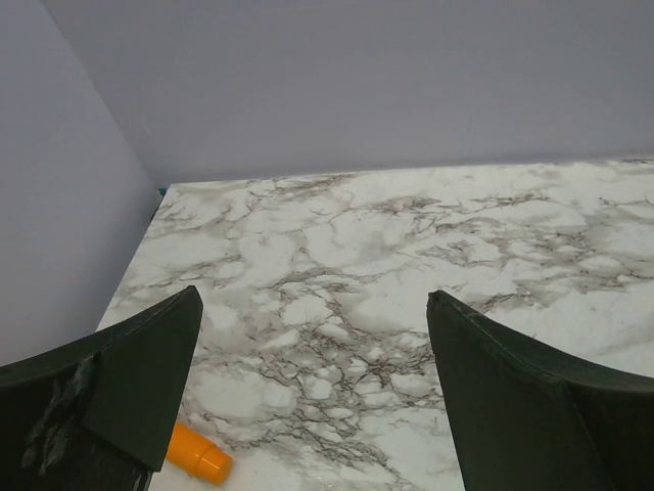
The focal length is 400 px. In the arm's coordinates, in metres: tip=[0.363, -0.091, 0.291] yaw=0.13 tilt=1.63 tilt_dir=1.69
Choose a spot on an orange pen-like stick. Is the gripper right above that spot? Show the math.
Orange pen-like stick: pixel (191, 452)
Spot straight below the gripper: (361, 485)
Error right in the image: about -0.150 m
Error up in the image: about 0.025 m
Image right, in the arm's axes = (cos(yaw), sin(yaw)) = (cos(0.13), sin(0.13)) = (0.992, 0.130)
Image up, in the arm's axes = (-sin(yaw), cos(yaw)) = (-0.130, 0.992)
Move = error right * image right + error up * image up = -0.150 * (0.992, 0.130) + 0.025 * (-0.130, 0.992) = (-0.152, 0.005) m
New position = tip + move = (0.363, -0.091) + (-0.152, 0.005) = (0.211, -0.086) m
Distance to move = sqrt((-0.152)^2 + 0.005^2) = 0.152 m
Lined up (within 0.02 m)? 0.152 >= 0.02, so no
